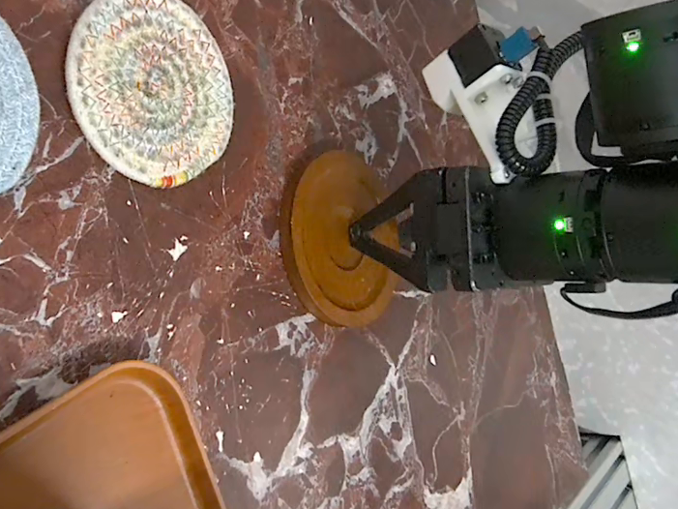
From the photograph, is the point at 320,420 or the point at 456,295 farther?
the point at 456,295

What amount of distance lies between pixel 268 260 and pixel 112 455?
143mm

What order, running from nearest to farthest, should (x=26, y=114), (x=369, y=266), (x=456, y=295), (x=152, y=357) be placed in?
1. (x=26, y=114)
2. (x=152, y=357)
3. (x=369, y=266)
4. (x=456, y=295)

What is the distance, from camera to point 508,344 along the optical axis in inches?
23.88

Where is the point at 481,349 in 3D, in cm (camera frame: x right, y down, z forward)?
(10.9, 7.0, 57.1)

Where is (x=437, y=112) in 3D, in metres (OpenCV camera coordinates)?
(0.077, -0.112, 0.560)

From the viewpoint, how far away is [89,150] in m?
0.310

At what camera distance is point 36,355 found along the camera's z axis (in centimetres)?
28.2

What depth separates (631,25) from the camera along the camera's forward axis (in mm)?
319

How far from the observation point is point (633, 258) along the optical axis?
34.8cm

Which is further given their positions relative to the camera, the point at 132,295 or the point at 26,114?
the point at 132,295

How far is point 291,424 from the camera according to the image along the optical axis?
0.402m

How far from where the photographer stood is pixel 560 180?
0.374m

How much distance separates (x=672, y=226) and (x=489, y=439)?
0.279 metres

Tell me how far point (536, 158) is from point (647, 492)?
49.1 centimetres

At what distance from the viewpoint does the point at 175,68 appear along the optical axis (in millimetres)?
348

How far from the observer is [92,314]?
305 millimetres

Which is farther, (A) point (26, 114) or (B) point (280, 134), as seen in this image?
(B) point (280, 134)

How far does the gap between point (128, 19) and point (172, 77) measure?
0.038 metres

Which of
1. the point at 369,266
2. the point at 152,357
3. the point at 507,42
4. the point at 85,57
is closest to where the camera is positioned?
the point at 85,57

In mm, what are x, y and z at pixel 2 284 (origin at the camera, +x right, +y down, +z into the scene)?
(-151, 13, 272)

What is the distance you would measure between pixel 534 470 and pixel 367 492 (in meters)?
0.223

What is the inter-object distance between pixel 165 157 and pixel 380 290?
182mm
